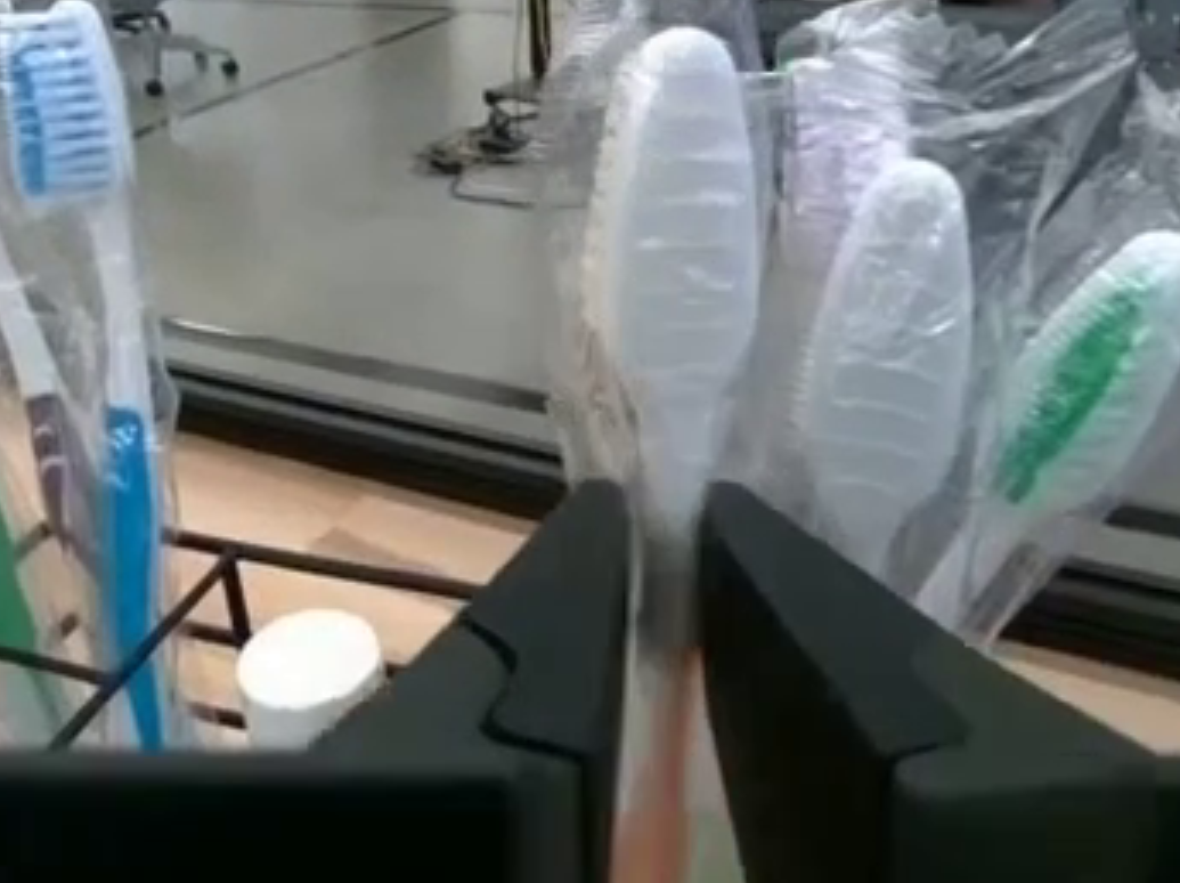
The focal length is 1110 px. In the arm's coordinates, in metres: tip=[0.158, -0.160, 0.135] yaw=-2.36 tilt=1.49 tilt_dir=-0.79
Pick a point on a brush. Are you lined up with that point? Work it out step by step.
Brush: at (884, 364)
Going straight down, the gripper lands at: (661, 524)
Error right in the picture ~ 0.019 m
Error up in the picture ~ -0.003 m
Picture right, in the arm's axes = (cos(yaw), sin(yaw)) = (cos(-2.36), sin(-2.36)) = (-0.710, -0.704)
Picture up, in the arm's axes = (-sin(yaw), cos(yaw)) = (0.704, -0.710)
Move = error right * picture right + error up * picture up = 0.019 * (-0.710, -0.704) + (-0.003) * (0.704, -0.710) = (-0.016, -0.011) m
Goal = tip + move = (0.158, -0.160) + (-0.016, -0.011) = (0.142, -0.171) m
Distance to move = sqrt((-0.016)**2 + (-0.011)**2) = 0.019 m
Lined up (within 0.02 m)? 0.019 < 0.02, so yes
